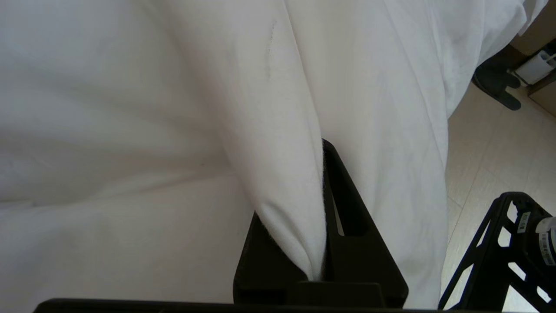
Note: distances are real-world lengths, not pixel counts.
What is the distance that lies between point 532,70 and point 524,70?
0.100 feet

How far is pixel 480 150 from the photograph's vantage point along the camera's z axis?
117.6cm

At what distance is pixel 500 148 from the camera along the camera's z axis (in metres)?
1.226

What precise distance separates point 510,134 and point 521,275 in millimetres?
1210

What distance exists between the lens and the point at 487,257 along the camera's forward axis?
0.359 metres

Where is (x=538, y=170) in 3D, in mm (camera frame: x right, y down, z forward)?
(1176, 43, 1269)

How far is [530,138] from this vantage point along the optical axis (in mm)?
1326

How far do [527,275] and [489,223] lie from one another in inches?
2.87

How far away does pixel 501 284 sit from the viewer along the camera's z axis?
349 millimetres

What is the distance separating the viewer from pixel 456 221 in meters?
1.009

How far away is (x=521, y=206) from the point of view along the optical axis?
40.8 cm

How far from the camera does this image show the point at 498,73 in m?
1.387

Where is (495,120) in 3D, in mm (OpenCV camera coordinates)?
(989, -183, 1280)

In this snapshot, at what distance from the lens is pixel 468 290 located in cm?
33.5

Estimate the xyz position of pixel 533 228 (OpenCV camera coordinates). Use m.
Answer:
(0.335, 0.089, 0.369)
